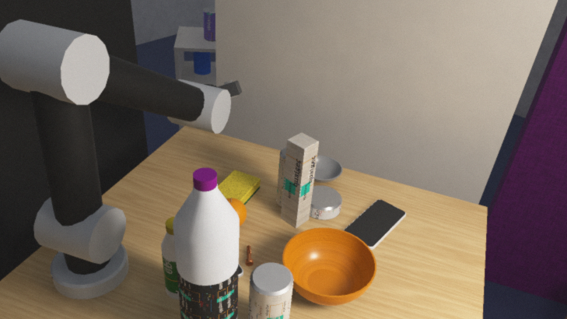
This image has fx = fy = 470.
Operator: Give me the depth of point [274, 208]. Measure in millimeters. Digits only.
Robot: 1037
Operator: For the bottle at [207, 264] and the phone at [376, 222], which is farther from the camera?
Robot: phone
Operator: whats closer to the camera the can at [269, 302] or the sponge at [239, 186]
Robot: can
